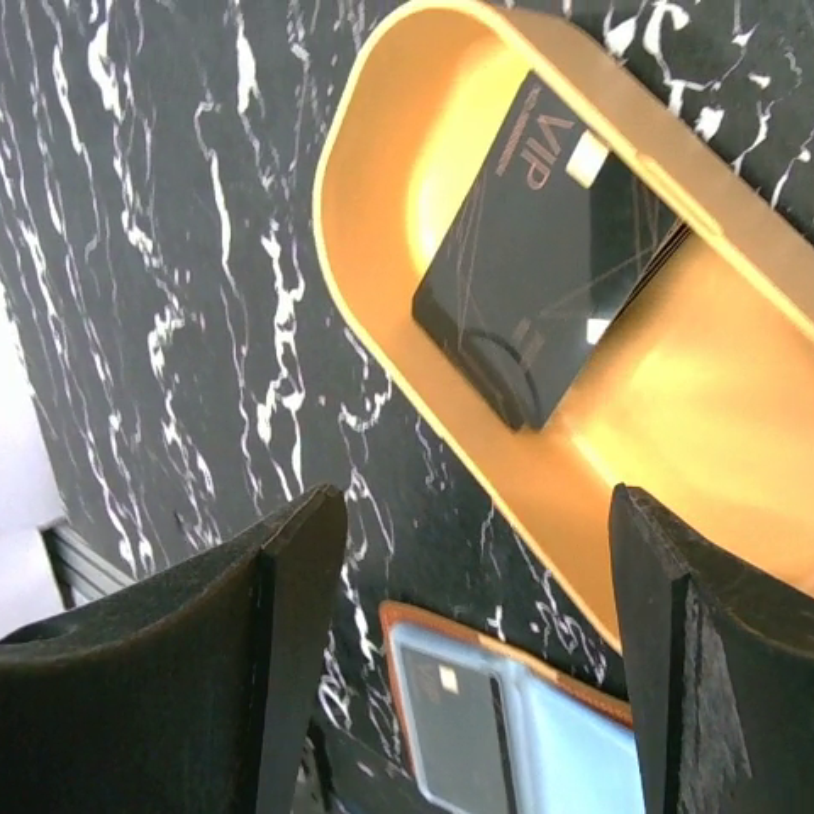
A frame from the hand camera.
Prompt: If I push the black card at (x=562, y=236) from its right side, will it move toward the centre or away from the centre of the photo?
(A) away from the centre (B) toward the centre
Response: (B) toward the centre

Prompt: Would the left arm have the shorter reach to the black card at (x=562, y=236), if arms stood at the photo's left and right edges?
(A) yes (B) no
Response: (B) no

